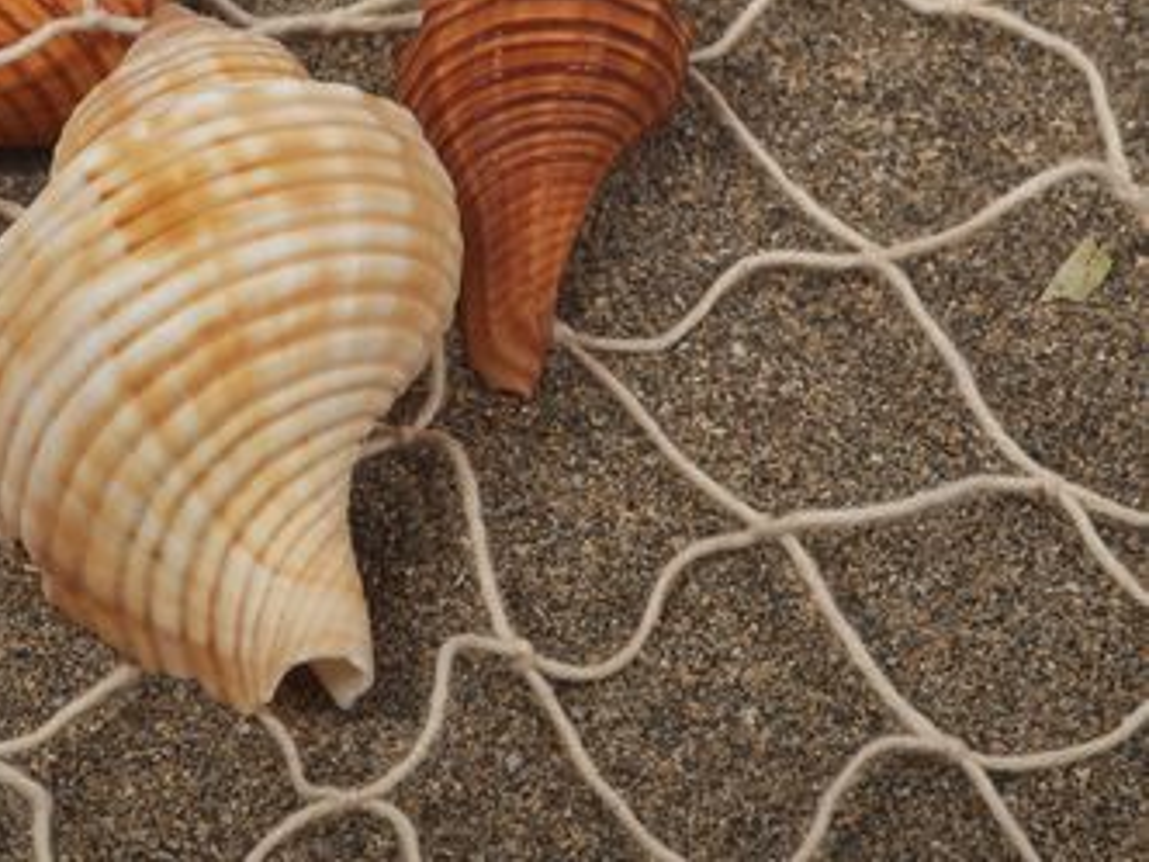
Question: Tell me how far into the scene the conch shell located at 205,354 sits, measured from the camera. Give it in cm.
Answer: approximately 55.8 cm

